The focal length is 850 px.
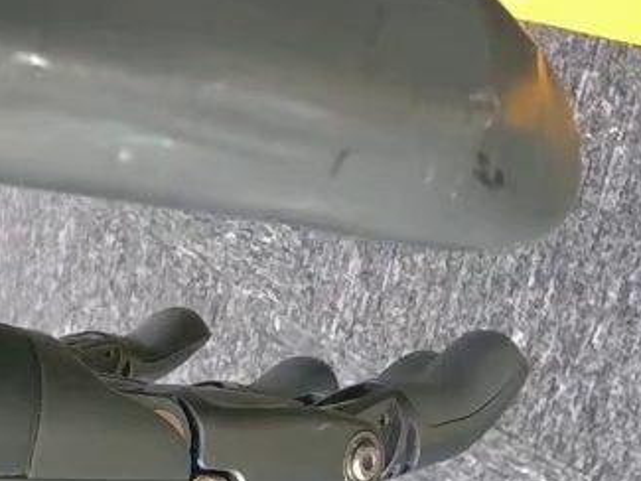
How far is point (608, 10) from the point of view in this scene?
0.653 meters

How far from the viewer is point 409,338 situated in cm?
78.0

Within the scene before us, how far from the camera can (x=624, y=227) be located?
0.658 metres

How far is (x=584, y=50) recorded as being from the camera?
666 mm

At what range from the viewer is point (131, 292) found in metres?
1.005

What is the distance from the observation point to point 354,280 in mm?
809

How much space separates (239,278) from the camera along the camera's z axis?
0.896 meters

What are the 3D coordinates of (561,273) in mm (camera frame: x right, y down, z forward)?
(192, 25, 691)

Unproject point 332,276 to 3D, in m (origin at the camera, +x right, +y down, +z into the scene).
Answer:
(0.010, 0.034, 0.825)

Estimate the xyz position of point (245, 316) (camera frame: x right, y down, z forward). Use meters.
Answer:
(-0.079, 0.078, 0.894)

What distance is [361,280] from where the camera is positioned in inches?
31.71

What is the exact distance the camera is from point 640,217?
649 millimetres

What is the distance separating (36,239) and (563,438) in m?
0.724
